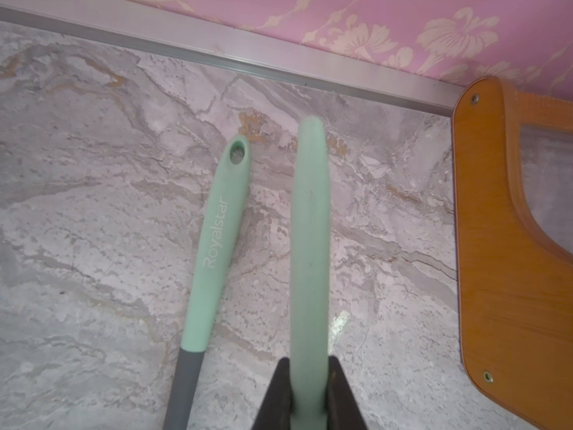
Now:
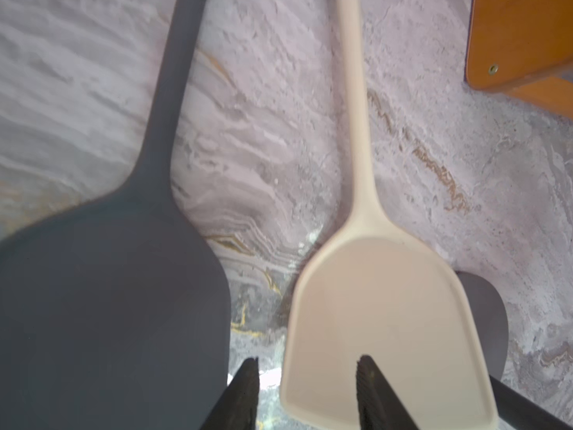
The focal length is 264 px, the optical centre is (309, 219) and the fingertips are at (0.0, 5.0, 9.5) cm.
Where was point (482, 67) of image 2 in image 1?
[477, 366]
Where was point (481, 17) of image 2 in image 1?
[468, 309]
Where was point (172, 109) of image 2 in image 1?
out of view
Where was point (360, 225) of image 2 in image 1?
out of view
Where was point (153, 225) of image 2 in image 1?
out of view
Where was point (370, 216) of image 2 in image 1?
out of view
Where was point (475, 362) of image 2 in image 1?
out of view
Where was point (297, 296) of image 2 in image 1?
out of view
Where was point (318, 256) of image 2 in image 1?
out of view
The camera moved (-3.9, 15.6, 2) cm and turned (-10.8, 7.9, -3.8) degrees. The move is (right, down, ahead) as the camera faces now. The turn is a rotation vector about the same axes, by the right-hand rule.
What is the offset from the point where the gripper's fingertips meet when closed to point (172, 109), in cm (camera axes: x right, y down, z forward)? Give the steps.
In image 1: out of view, so can't triangulate
Estimated depth ≈ 11.4 cm
Right of the camera ≈ -5.9 cm
Down from the camera ≈ -4.5 cm
Offset = (right, down, depth) − fingertips = (-5.9, -4.5, 11.4) − (0.0, 5.0, 9.5) = (-5.9, -9.5, 1.9) cm
Between the fingers? no
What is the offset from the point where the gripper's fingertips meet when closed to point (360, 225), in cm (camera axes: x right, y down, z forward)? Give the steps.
In image 1: out of view, so can't triangulate
Estimated depth ≈ 15.4 cm
Right of the camera = (x − centre x) × depth ÷ focal length = (360 − 309) × 15.4 ÷ 264 = 3.0 cm
Down from the camera = (y − centre y) × depth ÷ focal length = (225 − 219) × 15.4 ÷ 264 = 0.4 cm
Offset = (right, down, depth) − fingertips = (3.0, 0.4, 15.4) − (0.0, 5.0, 9.5) = (3.0, -4.6, 5.9) cm
Between the fingers? no
